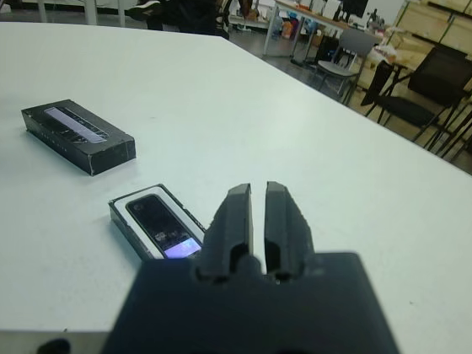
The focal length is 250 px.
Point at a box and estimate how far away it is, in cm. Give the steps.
Location: (86, 140)
Edge pixels: (31, 107), (122, 162)
Size in pixels = √((122 - 31)² + (162 - 107)²) = 106 px
Real size ≈ 11.5 cm
Distance = focal length × real size / size in pixels = 250 × 11.5 / 106 = 27.1 cm
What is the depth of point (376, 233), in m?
0.29
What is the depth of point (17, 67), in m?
0.38
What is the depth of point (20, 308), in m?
0.15
